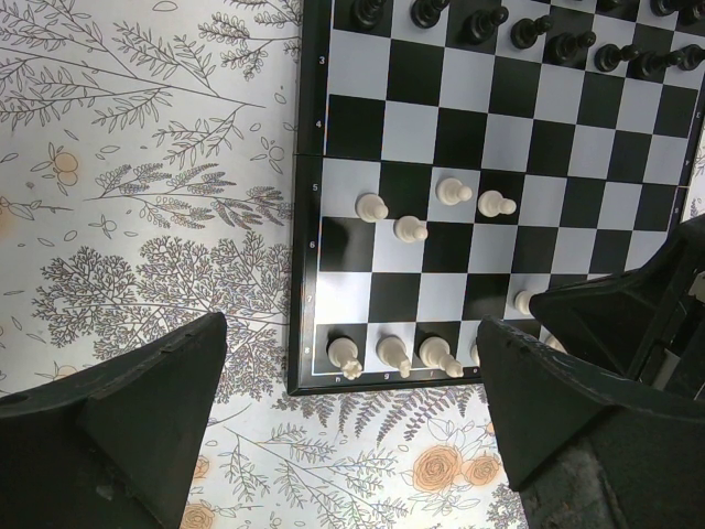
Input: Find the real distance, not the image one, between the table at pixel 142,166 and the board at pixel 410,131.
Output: 14.6 cm
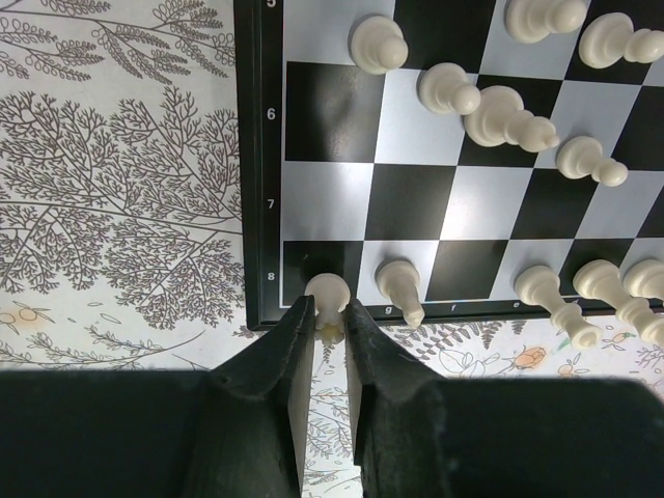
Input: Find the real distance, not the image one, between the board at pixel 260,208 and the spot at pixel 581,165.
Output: 11.7 cm
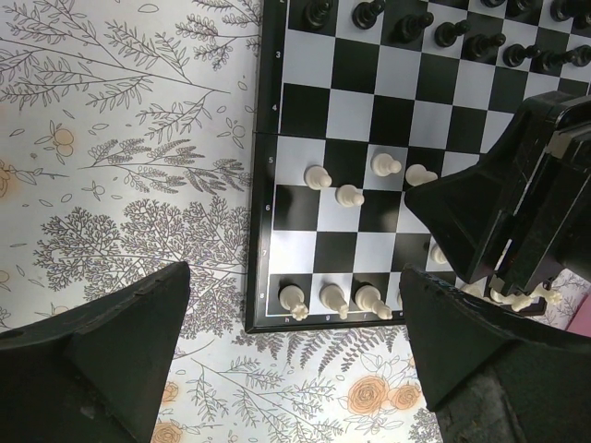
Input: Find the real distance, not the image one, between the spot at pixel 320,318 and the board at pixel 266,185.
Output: 11.0 cm
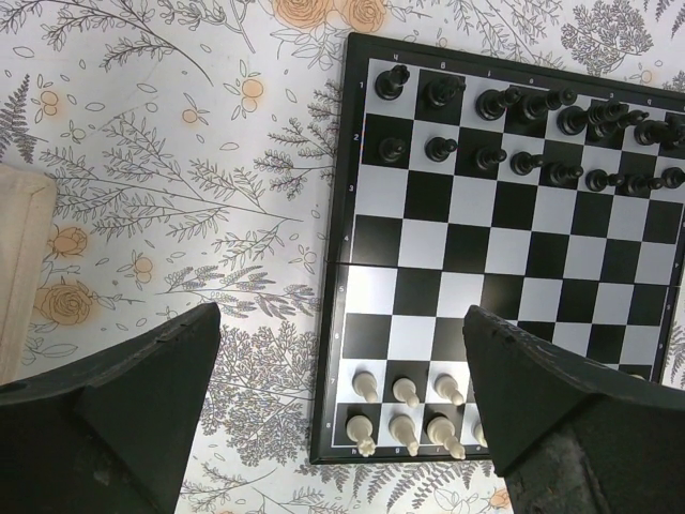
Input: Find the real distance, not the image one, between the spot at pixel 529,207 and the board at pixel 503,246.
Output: 3.3 cm
